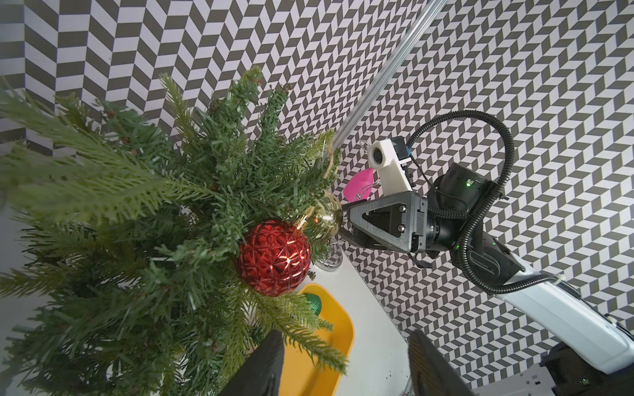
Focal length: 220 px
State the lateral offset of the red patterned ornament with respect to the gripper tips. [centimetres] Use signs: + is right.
-3.9
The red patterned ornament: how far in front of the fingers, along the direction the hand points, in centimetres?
5.5
